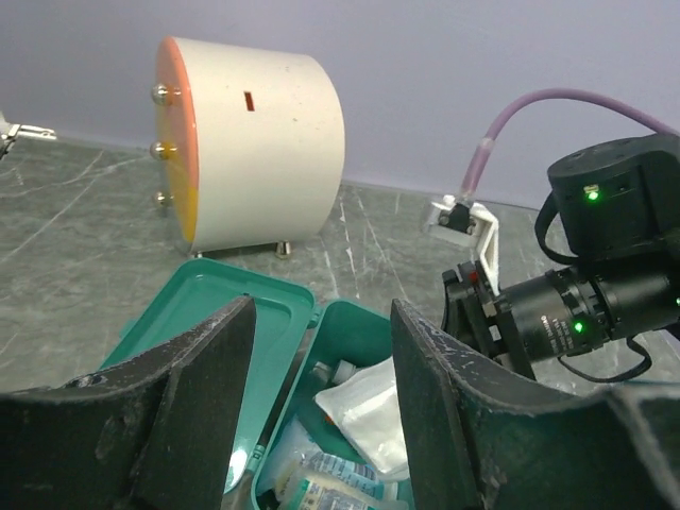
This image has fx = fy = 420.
camera range to pixel (439, 133): 73.8cm
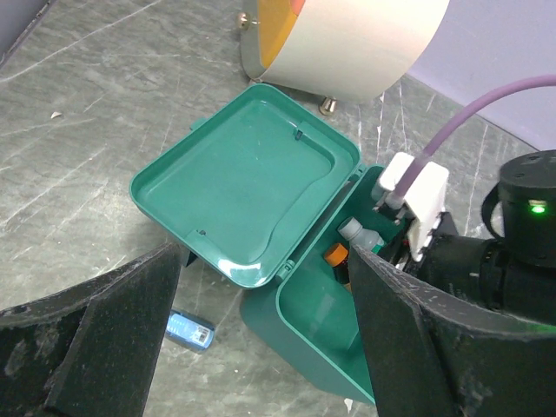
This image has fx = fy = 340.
camera range to pixel (168, 195): 32.6cm
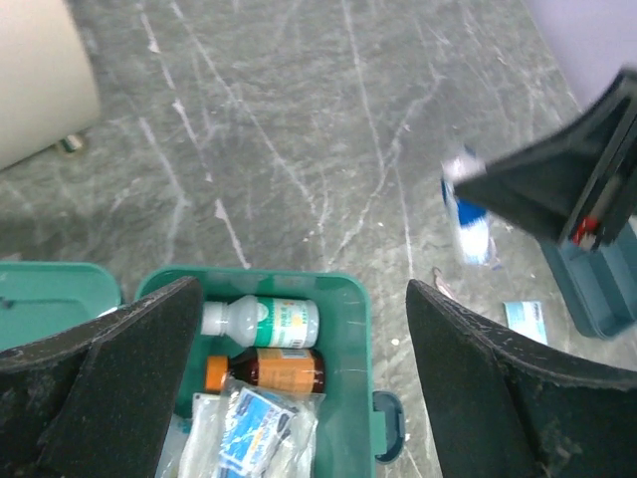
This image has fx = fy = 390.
camera range to pixel (595, 190): 22.7cm
